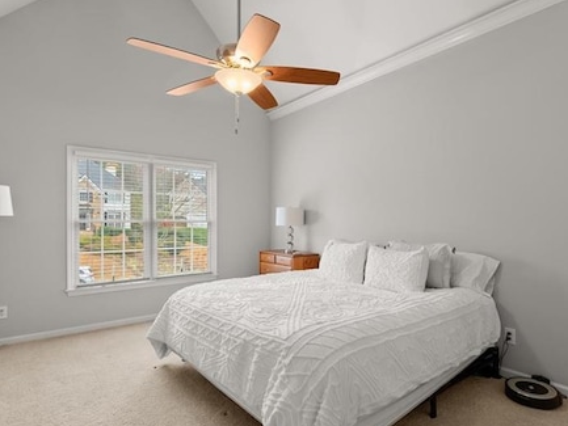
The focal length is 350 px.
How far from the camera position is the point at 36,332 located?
3.79 metres

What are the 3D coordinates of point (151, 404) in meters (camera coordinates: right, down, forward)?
(-0.90, 1.31, 2.45)

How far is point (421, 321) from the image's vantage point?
2.13 meters

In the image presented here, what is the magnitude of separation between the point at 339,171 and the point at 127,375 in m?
3.09

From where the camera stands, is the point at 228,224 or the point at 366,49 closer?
the point at 366,49

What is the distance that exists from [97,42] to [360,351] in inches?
171

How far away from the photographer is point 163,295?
15.1 feet

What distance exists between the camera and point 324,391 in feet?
5.03

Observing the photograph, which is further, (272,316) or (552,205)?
(552,205)

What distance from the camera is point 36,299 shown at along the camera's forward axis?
381 centimetres

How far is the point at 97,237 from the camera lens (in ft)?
13.9

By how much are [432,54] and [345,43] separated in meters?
0.97

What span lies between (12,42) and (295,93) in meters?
3.12

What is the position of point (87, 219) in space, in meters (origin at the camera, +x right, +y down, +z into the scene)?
(-2.22, 0.08, 4.14)

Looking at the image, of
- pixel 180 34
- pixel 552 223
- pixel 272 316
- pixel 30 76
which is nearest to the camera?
pixel 272 316

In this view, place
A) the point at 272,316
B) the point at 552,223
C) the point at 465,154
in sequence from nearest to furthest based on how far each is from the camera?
the point at 272,316 < the point at 552,223 < the point at 465,154

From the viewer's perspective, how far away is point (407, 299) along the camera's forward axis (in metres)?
2.51

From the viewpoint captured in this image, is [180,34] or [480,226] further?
[180,34]

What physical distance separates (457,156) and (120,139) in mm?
3695

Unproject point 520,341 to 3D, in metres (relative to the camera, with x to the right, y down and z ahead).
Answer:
(1.91, 1.04, 2.73)

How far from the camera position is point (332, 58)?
13.7 feet

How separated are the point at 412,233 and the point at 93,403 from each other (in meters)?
3.04

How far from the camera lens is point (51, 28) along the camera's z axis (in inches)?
153
